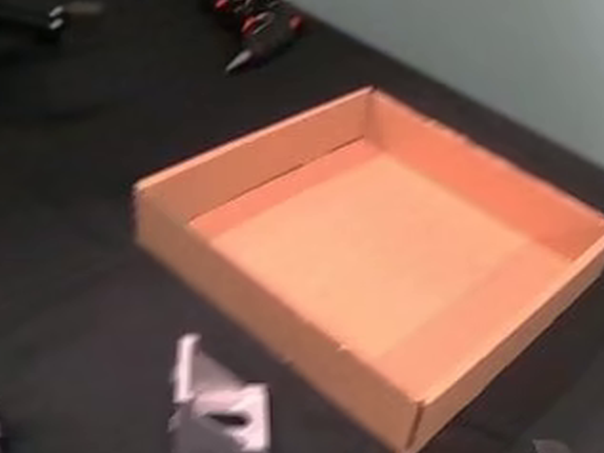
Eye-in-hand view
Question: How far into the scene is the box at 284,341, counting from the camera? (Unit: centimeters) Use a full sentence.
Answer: Measured from the camera, the box at 284,341 is 36.9 cm away.

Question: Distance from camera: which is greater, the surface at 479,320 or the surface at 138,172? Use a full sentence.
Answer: Of the surface at 479,320 and the surface at 138,172, the one with the larger depth is the surface at 138,172.

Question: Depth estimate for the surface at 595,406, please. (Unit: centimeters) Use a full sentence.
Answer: Seen from the camera, the surface at 595,406 lies at a depth of 38.0 cm.

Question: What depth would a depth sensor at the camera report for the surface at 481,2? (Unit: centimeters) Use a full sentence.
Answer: The distance from the camera to the surface at 481,2 is 89.6 cm.

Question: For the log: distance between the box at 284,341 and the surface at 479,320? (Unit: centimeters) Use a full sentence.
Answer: Measured in 3D, the distance from the box at 284,341 to the surface at 479,320 is 11.6 cm.

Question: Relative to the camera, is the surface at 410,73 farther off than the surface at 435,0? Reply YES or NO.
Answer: NO

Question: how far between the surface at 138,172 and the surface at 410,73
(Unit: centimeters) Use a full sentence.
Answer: The actual distance between the surface at 138,172 and the surface at 410,73 is close to 27.4 cm.

